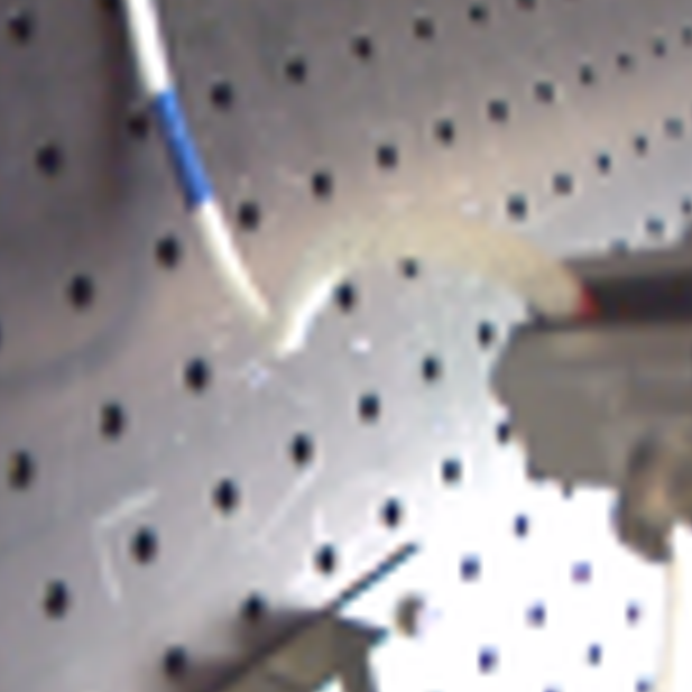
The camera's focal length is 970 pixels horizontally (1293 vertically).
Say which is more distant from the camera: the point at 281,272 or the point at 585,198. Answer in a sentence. The point at 585,198 is further away.
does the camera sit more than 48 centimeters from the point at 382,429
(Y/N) N
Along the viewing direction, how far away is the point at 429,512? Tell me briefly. Approximately 29 centimeters.
